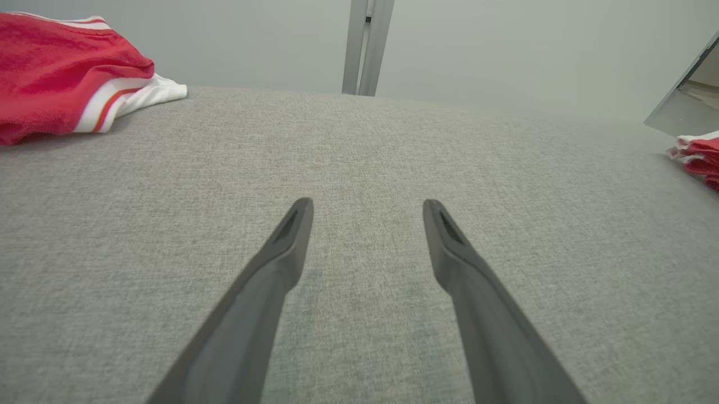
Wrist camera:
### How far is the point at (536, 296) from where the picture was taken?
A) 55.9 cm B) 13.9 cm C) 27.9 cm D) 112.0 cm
B)

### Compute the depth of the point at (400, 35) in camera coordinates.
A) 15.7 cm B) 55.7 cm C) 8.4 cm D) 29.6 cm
B)

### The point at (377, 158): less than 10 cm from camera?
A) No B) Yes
A)

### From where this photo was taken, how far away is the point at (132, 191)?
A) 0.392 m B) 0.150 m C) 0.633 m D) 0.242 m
B)

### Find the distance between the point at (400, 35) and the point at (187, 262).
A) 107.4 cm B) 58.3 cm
B)

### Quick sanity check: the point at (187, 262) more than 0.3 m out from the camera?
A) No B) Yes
A)

